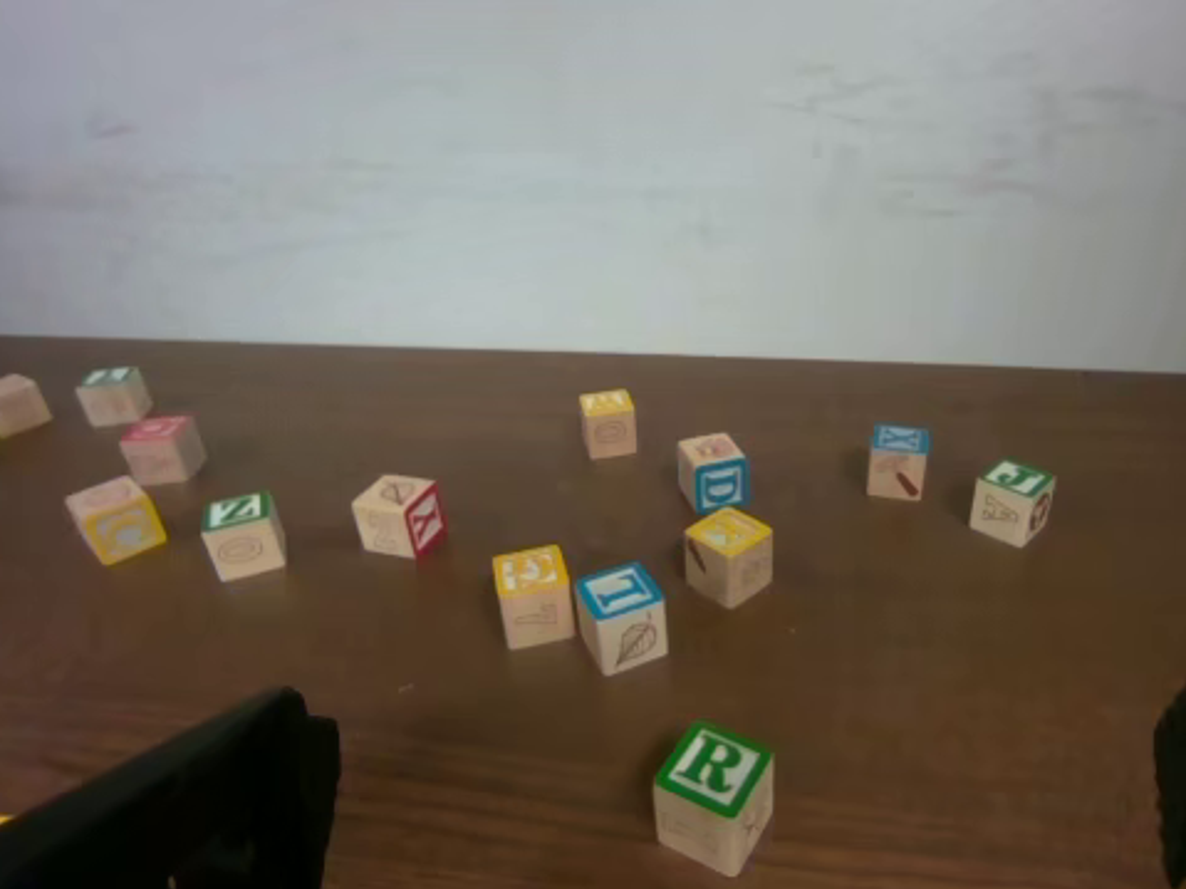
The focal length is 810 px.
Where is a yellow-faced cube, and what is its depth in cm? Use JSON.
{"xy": [112, 508], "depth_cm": 40.7}
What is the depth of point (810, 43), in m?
0.53
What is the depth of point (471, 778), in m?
0.29
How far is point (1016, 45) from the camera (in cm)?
51.2
